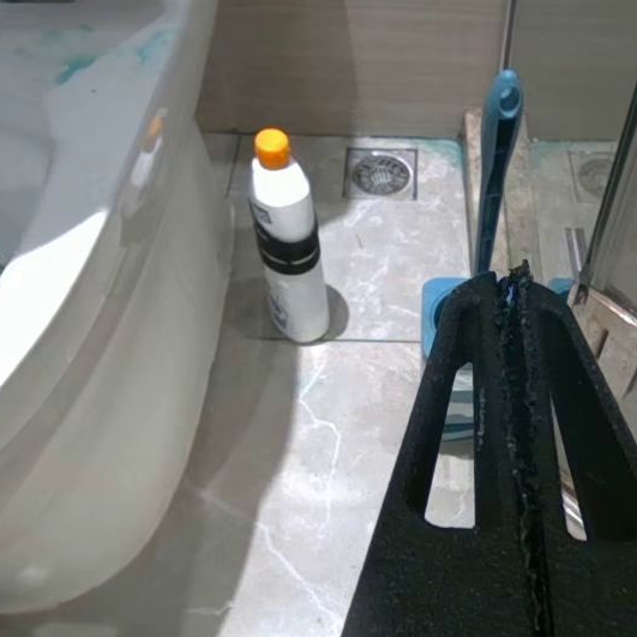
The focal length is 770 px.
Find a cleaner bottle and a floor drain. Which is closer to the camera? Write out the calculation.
Cleaner bottle: at (283, 191), depth ≈ 72.7 cm
Floor drain: at (379, 167), depth ≈ 107.3 cm
Depths: 72.7 < 107.3
Closer to the camera: cleaner bottle
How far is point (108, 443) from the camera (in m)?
0.63
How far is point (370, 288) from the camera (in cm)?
94.6
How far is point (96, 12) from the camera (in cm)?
57.3
